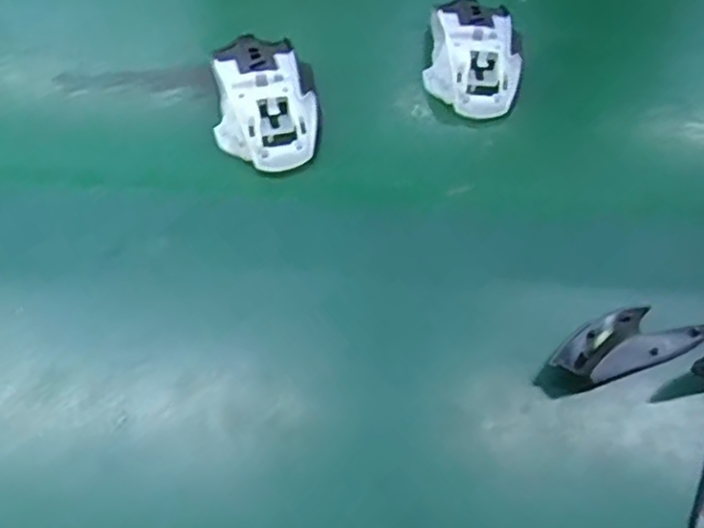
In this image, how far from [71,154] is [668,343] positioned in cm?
37.8

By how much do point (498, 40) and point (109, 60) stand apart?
507 millimetres

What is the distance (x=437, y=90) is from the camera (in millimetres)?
482

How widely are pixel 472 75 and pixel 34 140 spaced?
0.29 meters

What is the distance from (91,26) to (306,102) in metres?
0.45

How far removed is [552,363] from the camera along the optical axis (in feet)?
1.19

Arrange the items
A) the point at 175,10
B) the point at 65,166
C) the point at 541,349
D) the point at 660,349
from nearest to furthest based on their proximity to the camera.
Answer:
1. the point at 660,349
2. the point at 65,166
3. the point at 541,349
4. the point at 175,10

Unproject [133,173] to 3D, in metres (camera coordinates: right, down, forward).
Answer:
(-0.136, -0.056, 0.430)

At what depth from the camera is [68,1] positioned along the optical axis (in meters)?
0.75

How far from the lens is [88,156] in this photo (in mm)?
438

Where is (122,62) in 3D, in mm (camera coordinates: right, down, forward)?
(-265, -233, 794)

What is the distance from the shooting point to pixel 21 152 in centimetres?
43.5

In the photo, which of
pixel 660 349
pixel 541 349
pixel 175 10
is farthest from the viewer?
pixel 175 10

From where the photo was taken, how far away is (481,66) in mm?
477

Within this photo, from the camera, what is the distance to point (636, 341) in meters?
0.39

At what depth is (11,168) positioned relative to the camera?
1.402ft

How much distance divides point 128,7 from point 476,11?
17.16 inches

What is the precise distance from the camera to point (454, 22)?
1.564 feet

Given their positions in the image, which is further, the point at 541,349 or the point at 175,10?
the point at 175,10

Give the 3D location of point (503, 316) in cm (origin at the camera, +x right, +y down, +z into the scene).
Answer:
(11.0, 3.8, 50.0)

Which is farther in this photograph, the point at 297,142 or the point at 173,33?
the point at 173,33

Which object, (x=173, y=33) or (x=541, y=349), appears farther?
(x=173, y=33)

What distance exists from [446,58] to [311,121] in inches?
4.39
